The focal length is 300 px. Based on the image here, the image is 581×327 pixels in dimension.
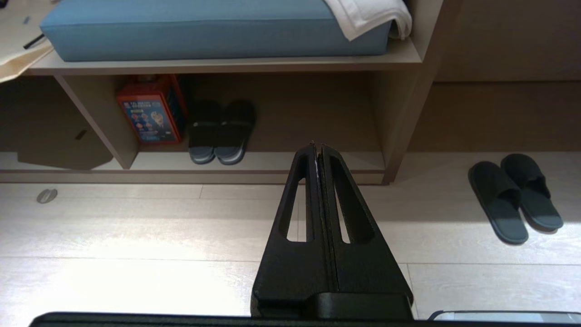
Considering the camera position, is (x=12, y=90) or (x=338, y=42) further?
(x=12, y=90)

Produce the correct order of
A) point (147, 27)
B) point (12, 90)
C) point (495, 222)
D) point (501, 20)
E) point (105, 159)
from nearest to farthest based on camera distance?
1. point (147, 27)
2. point (495, 222)
3. point (105, 159)
4. point (501, 20)
5. point (12, 90)

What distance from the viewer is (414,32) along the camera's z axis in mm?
637

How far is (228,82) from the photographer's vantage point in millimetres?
1147

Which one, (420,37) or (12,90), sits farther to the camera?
(12,90)

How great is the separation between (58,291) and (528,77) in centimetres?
174.6

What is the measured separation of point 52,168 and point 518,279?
1.361m

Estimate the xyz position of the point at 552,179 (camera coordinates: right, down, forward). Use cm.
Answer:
(80.8, 4.5, 91.6)

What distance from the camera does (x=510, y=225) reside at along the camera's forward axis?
810mm

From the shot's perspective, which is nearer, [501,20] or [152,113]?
[152,113]

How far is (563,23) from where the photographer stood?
3.373 feet

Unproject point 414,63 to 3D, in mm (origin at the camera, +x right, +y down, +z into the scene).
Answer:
(252, -210, 610)

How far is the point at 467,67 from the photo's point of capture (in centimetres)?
116.7

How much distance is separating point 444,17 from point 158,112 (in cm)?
75.4

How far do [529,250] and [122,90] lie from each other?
1.201 m

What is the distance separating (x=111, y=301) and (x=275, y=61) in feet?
2.315

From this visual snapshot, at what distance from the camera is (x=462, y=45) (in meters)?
1.101

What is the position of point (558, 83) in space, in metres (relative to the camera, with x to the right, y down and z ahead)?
(1.074, -0.329, 1.190)

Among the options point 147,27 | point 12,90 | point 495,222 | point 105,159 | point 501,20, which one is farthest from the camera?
point 12,90

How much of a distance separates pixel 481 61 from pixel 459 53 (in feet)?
0.341

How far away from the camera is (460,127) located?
1067 millimetres

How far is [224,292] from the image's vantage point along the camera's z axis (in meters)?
0.736

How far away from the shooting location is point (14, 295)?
2.446 feet
